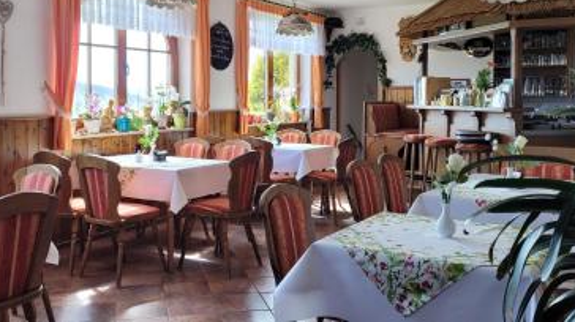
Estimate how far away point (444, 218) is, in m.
2.572
